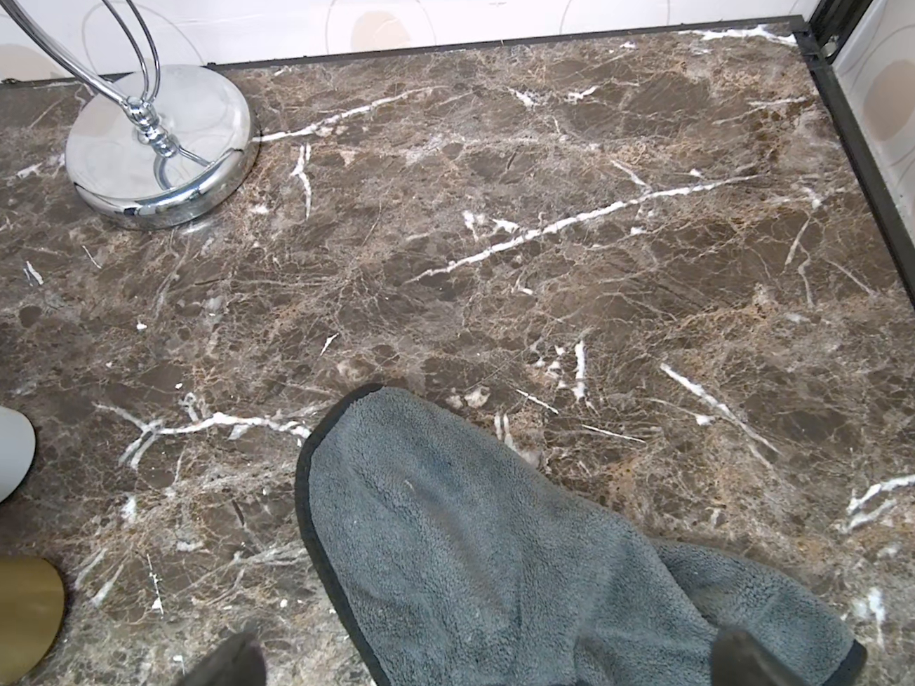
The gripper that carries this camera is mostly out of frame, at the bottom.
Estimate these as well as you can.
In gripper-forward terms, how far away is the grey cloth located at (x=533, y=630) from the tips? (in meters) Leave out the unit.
0.099

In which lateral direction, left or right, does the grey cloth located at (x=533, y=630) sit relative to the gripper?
right

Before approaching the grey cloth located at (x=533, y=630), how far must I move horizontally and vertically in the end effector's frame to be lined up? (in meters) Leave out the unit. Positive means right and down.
0.023, 0.122

